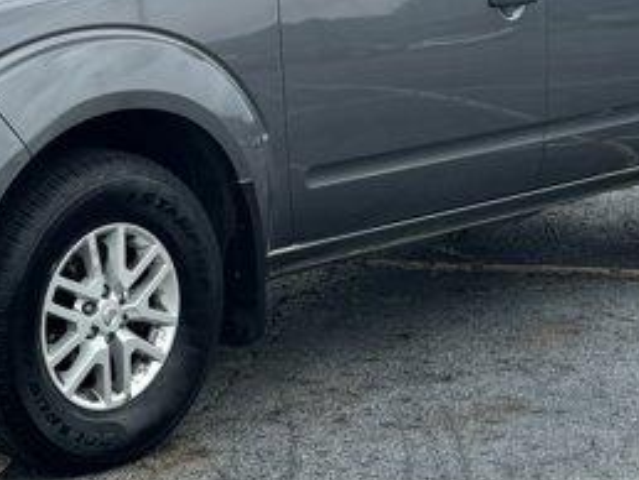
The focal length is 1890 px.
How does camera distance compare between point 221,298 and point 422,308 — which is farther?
point 422,308

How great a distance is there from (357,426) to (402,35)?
1074 millimetres

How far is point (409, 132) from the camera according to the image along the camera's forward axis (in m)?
5.27

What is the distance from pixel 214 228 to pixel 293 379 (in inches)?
29.0

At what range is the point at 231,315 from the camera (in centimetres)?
505

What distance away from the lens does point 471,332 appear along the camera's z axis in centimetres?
604

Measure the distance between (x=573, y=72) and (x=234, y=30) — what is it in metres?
1.41

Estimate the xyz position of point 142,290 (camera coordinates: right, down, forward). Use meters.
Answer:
(-0.43, 0.12, 4.63)

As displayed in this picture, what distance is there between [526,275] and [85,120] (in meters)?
2.79

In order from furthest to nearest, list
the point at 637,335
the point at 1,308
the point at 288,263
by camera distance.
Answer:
the point at 637,335 → the point at 288,263 → the point at 1,308

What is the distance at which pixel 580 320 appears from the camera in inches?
246

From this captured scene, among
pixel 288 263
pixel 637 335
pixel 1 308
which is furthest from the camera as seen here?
pixel 637 335

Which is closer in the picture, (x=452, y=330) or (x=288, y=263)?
(x=288, y=263)

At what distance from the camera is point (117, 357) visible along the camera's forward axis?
461 centimetres

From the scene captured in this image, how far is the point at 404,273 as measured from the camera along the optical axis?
6.85 metres

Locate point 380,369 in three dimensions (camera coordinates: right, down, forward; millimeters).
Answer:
(176, 379, 5586)

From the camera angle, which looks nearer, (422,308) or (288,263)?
(288,263)

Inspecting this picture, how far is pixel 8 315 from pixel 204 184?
786 mm

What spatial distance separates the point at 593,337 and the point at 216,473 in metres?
1.79

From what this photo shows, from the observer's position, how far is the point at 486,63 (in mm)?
5470

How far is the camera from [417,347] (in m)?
5.85

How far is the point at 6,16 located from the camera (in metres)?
4.32

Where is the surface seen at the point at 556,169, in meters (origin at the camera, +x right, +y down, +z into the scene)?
(0.73, -0.22, 5.86)
